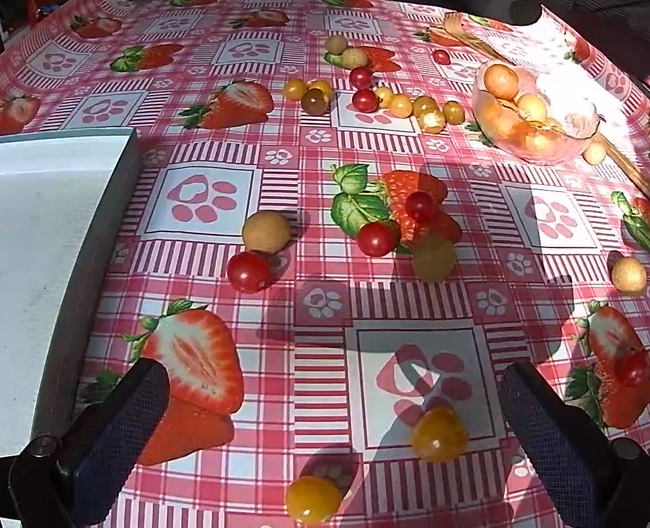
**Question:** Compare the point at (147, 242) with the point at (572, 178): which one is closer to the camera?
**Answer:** The point at (147, 242)

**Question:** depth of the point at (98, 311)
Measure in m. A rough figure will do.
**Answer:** 0.20 m

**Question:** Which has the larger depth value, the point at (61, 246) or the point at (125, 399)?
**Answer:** The point at (61, 246)

